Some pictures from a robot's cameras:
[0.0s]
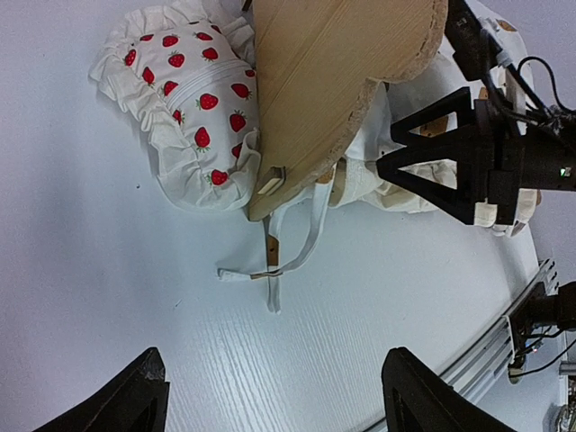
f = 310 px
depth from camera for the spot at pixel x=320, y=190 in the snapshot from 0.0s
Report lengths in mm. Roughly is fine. 211 millimetres
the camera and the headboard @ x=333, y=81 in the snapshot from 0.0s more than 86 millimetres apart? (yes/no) Yes
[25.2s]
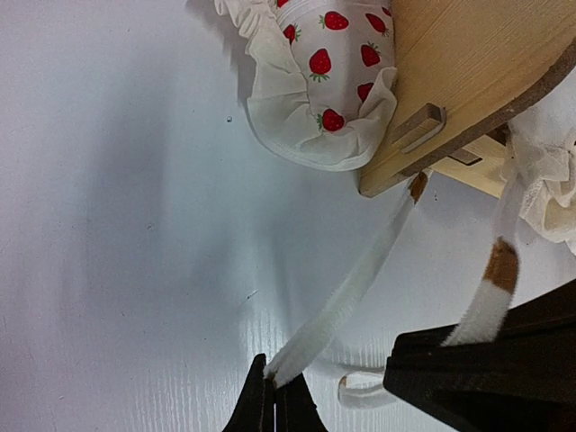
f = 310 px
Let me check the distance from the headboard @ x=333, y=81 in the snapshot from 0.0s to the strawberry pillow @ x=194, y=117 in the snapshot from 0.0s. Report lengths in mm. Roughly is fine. 146 millimetres
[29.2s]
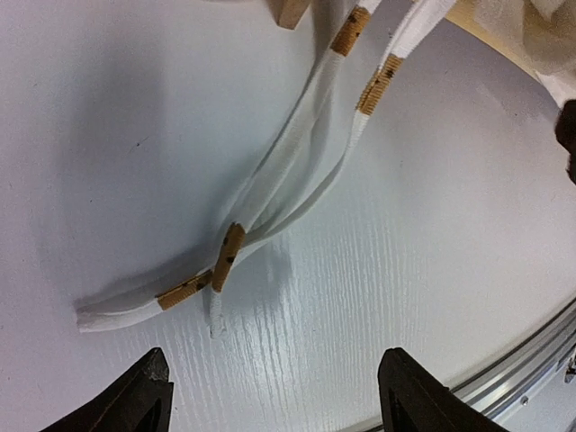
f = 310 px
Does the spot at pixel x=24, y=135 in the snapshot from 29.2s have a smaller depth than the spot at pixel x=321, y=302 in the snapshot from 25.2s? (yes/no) Yes
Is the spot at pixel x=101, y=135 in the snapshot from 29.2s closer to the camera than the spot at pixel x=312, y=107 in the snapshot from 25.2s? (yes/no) Yes
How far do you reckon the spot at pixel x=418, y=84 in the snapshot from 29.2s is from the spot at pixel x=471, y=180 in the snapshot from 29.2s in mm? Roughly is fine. 81 millimetres
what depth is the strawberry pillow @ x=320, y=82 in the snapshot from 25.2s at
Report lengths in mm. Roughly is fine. 184 millimetres
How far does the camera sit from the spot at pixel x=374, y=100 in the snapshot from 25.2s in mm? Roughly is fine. 183 millimetres
